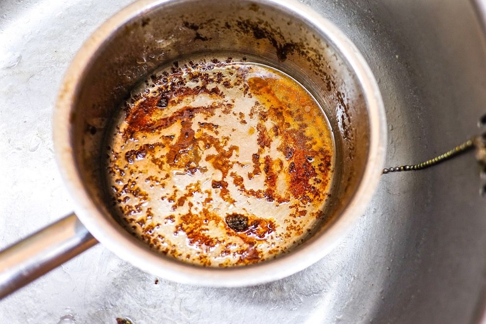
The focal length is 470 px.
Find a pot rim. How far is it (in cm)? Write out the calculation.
Pixel: (190, 270)
Edge pixels: (56, 153), (384, 144)
Size in the image = √((384 − 56)² + (153 − 144)²) = 328 px
Physical size ≈ 15.9 cm
Distance = focal length × physical size ÷ size in the image = 470 × 15.9 ÷ 328 = 22.8 cm
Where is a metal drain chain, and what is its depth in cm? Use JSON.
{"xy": [472, 143], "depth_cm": 23.3}
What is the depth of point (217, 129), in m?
0.296
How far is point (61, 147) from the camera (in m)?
0.221
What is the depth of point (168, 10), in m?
0.256
